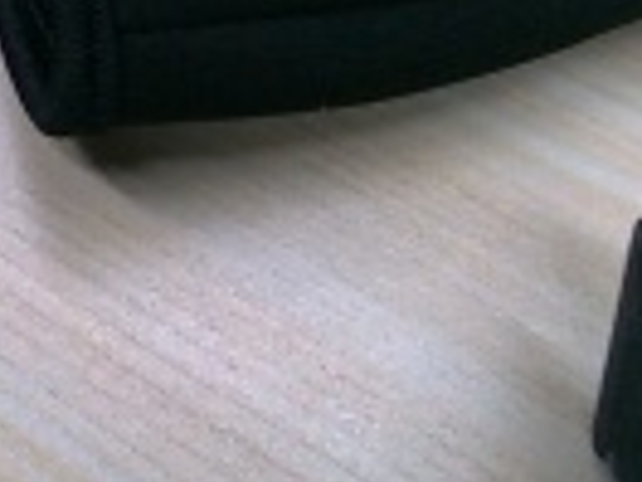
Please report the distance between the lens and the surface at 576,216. The surface at 576,216 lies at roughly 12 centimetres from the camera.
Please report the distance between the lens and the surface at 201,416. The surface at 201,416 lies at roughly 10 centimetres from the camera.
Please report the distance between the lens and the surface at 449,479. The surface at 449,479 lies at roughly 11 centimetres from the camera.
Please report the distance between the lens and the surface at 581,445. The surface at 581,445 lies at roughly 11 centimetres from the camera.
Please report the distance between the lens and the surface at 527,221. The surface at 527,221 lies at roughly 12 centimetres from the camera.
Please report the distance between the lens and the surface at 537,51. The surface at 537,51 lies at roughly 12 centimetres from the camera.
